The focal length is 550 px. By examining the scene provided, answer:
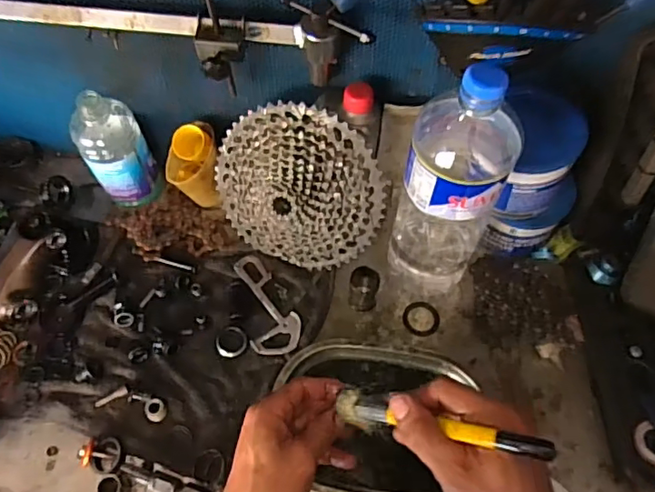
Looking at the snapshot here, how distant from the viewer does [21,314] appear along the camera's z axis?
0.622 meters

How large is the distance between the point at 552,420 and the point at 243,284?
360 millimetres

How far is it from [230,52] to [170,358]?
0.328 m

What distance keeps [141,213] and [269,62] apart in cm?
25.5

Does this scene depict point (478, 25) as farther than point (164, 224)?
No

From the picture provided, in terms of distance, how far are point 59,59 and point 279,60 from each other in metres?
0.244

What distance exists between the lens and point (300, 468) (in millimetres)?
434

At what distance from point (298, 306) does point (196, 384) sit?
0.140 metres

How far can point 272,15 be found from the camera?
0.512 meters

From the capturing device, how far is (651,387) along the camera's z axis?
552 millimetres

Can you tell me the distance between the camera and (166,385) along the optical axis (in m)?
0.588

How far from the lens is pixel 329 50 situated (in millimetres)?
516

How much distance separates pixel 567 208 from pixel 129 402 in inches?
20.25

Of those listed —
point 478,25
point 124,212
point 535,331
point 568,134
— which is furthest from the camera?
point 124,212

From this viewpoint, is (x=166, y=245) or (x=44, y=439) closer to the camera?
(x=44, y=439)

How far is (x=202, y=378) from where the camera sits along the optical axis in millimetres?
595

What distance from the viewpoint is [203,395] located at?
1.930 ft

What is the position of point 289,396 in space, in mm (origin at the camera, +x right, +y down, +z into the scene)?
(-33, 127, 474)

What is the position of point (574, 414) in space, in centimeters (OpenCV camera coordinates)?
(25.2, 17.1, 59.0)

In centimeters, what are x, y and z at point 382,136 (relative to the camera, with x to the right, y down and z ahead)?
(6.3, -12.7, 64.3)

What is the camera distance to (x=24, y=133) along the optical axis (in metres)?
0.710

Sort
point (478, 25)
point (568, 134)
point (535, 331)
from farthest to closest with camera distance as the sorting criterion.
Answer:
1. point (535, 331)
2. point (568, 134)
3. point (478, 25)
